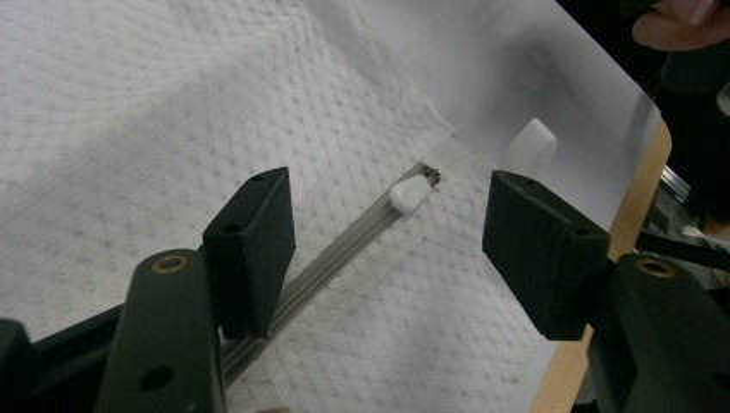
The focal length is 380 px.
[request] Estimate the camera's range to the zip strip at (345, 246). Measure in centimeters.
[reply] Around 13.7 cm
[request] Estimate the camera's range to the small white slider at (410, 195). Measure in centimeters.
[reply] Around 15.2 cm
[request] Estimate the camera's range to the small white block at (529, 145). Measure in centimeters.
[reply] Around 15.3 cm
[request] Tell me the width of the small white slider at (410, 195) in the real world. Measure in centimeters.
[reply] Around 1.3 cm
